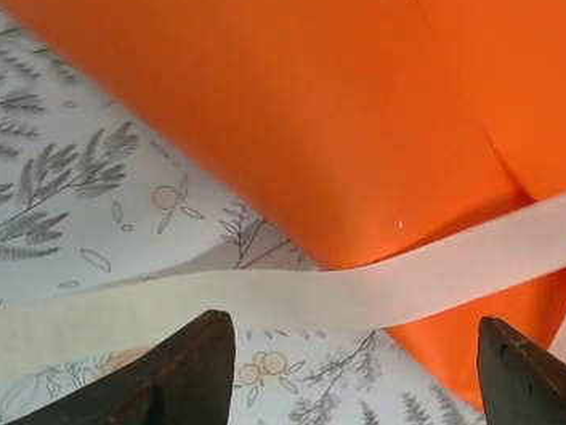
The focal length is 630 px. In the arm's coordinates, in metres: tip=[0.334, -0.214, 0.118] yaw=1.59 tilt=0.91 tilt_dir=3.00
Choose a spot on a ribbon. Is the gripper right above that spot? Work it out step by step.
Ribbon: at (324, 292)
Where the gripper would land: (309, 303)
Error right in the picture ≈ 0.005 m
Error up in the picture ≈ 0.005 m
Picture right, in the arm's axes = (cos(yaw), sin(yaw)) = (cos(1.59), sin(1.59)) = (-0.019, 1.000)
Picture up, in the arm's axes = (-sin(yaw), cos(yaw)) = (-1.000, -0.019)
Move = error right × picture right + error up × picture up = 0.005 × (-0.019, 1.000) + 0.005 × (-1.000, -0.019) = (-0.005, 0.005) m
New position = tip + move = (0.334, -0.214) + (-0.005, 0.005) = (0.329, -0.209) m
Distance to move = √((-0.005)² + 0.005²) = 0.007 m
Lined up (within 0.02 m)? 0.007 < 0.02, so yes
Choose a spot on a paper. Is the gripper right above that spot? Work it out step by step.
Paper: at (483, 40)
Where the gripper would land: (309, 303)
Error right in the picture ≈ 0.060 m
Error up in the picture ≈ 0.096 m
Picture right, in the arm's axes = (cos(yaw), sin(yaw)) = (cos(1.59), sin(1.59)) = (-0.019, 1.000)
Picture up, in the arm's axes = (-sin(yaw), cos(yaw)) = (-1.000, -0.019)
Move = error right × picture right + error up × picture up = 0.060 × (-0.019, 1.000) + 0.096 × (-1.000, -0.019) = (-0.097, 0.058) m
New position = tip + move = (0.334, -0.214) + (-0.097, 0.058) = (0.237, -0.156) m
Distance to move = √((-0.097)² + 0.058²) = 0.113 m
Lined up (within 0.02 m)? 0.113 ≥ 0.02, so no
